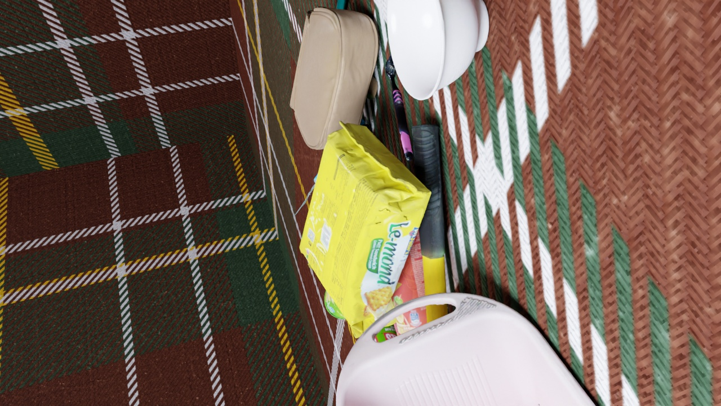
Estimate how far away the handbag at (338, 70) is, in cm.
76.8
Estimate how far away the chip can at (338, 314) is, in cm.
83.0
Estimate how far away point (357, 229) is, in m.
0.61
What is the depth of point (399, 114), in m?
0.62
